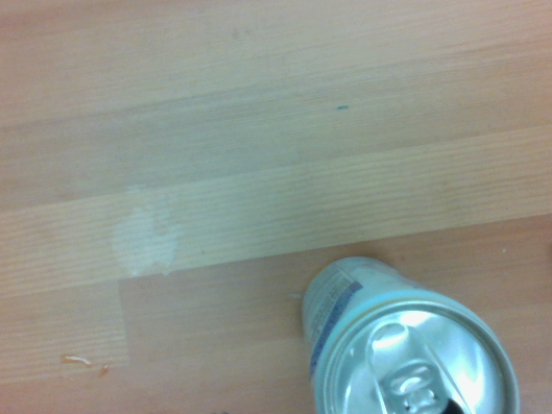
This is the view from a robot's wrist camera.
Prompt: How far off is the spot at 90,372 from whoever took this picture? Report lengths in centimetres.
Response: about 30.9 cm

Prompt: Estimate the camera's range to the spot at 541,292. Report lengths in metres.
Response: about 0.311 m

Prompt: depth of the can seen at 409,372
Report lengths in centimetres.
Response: about 17.2 cm

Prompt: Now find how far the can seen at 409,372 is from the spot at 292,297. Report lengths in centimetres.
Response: about 14.2 cm

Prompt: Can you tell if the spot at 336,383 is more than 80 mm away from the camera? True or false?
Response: true

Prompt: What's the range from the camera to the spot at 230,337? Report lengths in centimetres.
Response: about 31.0 cm

